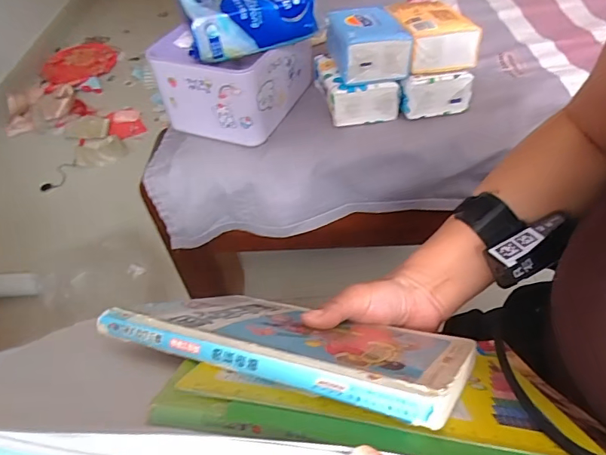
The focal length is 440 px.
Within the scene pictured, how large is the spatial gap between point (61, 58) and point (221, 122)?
1.603 meters

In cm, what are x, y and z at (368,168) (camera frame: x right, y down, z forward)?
(9.3, -8.4, 61.8)

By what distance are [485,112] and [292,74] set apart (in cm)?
28.7

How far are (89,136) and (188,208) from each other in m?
1.083

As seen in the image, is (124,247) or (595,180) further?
(124,247)

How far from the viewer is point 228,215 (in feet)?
2.207

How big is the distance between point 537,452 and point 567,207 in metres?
0.227

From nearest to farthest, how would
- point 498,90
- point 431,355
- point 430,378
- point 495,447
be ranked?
1. point 495,447
2. point 430,378
3. point 431,355
4. point 498,90

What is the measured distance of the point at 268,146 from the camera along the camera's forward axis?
617 mm

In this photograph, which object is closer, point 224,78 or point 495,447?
point 495,447

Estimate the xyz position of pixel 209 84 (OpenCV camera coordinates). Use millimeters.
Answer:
(-119, -183, 564)

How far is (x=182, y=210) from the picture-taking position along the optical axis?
0.673 metres

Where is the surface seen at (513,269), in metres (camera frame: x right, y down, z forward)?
(0.158, 0.031, 0.326)

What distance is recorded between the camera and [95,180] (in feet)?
4.533

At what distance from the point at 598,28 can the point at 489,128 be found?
0.398 meters

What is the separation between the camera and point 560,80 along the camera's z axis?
66.0cm

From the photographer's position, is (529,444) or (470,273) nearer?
(529,444)

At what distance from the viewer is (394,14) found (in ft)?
1.988

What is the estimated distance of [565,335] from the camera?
0.236 m

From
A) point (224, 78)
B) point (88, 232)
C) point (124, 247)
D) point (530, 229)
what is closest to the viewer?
point (530, 229)

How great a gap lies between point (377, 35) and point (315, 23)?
8.1 cm

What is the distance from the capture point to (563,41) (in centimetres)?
75.9

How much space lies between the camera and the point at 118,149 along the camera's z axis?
4.802 feet
